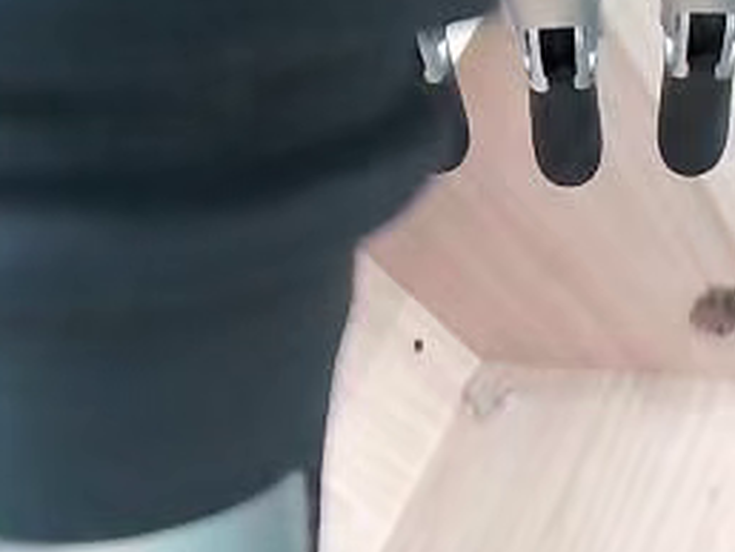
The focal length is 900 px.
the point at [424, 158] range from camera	68 millimetres
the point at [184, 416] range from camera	66 millimetres
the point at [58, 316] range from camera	60 millimetres
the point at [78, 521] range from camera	68 millimetres
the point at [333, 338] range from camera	74 millimetres
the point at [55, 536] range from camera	69 millimetres
